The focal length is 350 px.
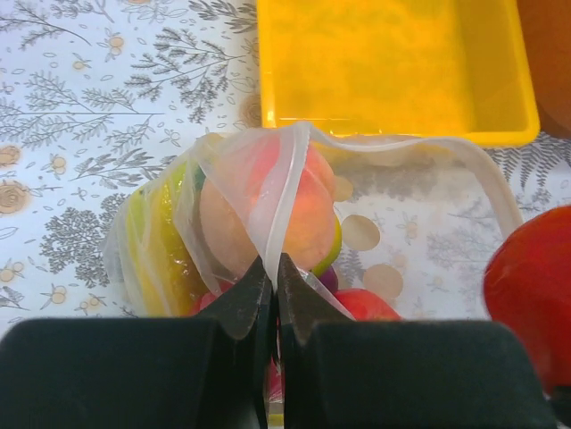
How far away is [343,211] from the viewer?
0.34m

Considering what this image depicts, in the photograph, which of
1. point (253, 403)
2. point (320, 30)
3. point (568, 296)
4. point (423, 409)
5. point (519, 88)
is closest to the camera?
point (423, 409)

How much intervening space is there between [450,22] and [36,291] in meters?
0.49

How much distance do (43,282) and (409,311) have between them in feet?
1.08

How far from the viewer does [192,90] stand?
341 mm

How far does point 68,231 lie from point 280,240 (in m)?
0.25

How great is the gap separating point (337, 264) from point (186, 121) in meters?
0.20

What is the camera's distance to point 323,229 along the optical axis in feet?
0.53

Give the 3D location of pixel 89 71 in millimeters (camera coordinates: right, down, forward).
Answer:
(-182, -140, 333)

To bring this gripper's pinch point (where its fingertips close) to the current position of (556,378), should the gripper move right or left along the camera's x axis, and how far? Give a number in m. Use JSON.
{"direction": "right", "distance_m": 0.089}

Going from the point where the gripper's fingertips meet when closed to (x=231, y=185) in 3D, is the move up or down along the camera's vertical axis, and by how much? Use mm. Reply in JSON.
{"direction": "up", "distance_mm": 33}

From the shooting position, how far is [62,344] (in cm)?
3.2

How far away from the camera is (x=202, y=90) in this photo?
0.34 metres

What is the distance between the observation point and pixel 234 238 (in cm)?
15.9

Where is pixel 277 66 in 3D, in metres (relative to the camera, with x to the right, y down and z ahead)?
(-0.001, -0.153, 0.353)

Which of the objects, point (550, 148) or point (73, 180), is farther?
point (550, 148)

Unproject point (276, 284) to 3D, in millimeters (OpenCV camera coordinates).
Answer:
(-1, 20, 107)

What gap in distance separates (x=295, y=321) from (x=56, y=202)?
0.31m

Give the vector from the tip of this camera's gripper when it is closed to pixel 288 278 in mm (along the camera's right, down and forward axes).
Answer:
(4, 1, -41)

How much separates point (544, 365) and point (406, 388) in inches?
4.55

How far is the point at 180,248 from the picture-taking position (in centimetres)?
18.7

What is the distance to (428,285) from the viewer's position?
33.6cm

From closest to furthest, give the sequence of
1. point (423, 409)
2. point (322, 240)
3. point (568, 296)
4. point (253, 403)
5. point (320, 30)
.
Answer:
point (423, 409) → point (253, 403) → point (568, 296) → point (322, 240) → point (320, 30)

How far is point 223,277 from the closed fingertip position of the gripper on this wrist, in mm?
37

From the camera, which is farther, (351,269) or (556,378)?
(351,269)

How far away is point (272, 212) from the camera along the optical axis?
145 mm

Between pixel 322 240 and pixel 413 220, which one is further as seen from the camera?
pixel 413 220
